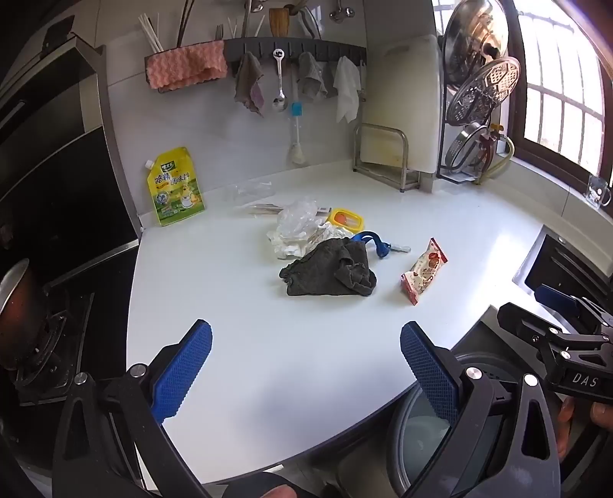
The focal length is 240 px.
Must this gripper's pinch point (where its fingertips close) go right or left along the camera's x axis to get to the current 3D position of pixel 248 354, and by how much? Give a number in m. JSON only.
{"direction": "left", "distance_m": 0.064}

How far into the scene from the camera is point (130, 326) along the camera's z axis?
26.4 cm

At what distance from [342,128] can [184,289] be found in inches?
24.62

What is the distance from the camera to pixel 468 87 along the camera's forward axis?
0.34 metres

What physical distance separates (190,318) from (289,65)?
0.60m

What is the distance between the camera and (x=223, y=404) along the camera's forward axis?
0.19 meters

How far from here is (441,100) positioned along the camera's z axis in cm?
40.0

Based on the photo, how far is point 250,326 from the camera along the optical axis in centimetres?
27.2

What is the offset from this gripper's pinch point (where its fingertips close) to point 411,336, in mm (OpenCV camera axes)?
(50, 3, -32)

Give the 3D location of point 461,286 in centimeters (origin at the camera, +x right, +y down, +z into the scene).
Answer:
(23.3, 4.6, 29.7)

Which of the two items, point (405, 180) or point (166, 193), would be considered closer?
point (166, 193)

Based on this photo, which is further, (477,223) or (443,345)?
(477,223)

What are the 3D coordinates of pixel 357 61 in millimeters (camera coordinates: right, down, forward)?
(148, -562, 493)

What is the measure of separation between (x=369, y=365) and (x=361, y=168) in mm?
623

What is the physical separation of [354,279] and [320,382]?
5.24 inches

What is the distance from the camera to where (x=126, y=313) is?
28.5 centimetres

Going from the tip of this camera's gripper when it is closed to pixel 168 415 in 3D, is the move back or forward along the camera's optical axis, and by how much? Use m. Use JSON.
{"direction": "back", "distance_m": 0.071}

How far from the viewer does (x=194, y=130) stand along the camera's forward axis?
0.46 m

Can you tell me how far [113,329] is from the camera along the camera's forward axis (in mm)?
257

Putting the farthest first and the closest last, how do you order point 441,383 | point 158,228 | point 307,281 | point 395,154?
point 395,154, point 158,228, point 307,281, point 441,383

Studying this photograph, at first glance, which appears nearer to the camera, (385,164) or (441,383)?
(441,383)

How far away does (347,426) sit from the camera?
17.2 centimetres

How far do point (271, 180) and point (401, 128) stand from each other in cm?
38.1

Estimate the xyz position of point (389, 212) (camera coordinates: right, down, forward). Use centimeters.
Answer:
(18.4, -9.8, 49.2)

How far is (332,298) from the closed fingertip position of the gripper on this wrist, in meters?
0.18

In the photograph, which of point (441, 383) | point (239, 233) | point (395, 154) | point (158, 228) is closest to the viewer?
point (441, 383)

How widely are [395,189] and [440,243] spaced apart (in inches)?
10.37
